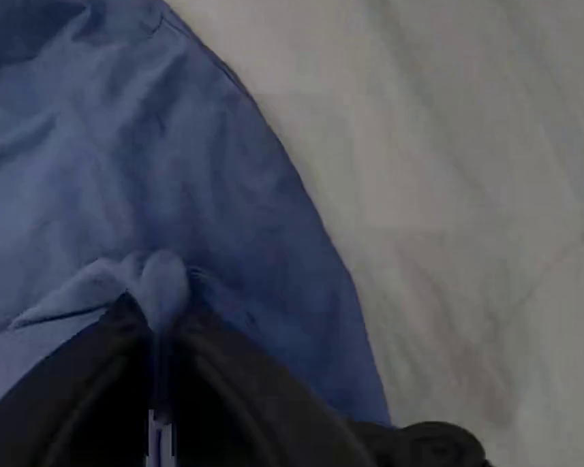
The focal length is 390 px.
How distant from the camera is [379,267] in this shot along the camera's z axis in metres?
0.122

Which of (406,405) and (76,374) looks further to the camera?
(406,405)

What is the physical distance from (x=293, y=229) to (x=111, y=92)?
8.0cm

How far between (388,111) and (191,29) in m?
0.080

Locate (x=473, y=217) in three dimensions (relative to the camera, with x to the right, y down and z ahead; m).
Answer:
(0.060, -0.002, 0.123)

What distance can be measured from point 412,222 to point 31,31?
169 millimetres

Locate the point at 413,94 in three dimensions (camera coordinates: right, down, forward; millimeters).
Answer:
(44, -44, 126)

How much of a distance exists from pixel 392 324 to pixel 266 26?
0.111 m

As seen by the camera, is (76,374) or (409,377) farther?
(409,377)

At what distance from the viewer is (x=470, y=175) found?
0.407 ft

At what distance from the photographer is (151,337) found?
3.60 inches

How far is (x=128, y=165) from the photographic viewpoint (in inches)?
4.70

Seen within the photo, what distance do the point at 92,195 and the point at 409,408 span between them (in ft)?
0.417

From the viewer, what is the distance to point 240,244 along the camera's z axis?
0.120 metres

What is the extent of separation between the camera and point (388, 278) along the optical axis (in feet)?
0.400

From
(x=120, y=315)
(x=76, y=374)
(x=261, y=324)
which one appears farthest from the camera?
(x=261, y=324)

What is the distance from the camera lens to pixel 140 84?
0.394 feet

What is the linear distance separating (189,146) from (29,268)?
0.245 feet

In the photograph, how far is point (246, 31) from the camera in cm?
13.0

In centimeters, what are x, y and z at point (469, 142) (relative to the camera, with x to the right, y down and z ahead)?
(6.2, -2.6, 12.5)

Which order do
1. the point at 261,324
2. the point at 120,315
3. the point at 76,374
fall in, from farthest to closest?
the point at 261,324, the point at 120,315, the point at 76,374

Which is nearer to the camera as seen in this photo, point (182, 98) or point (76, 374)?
point (76, 374)

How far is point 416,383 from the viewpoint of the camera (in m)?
0.119
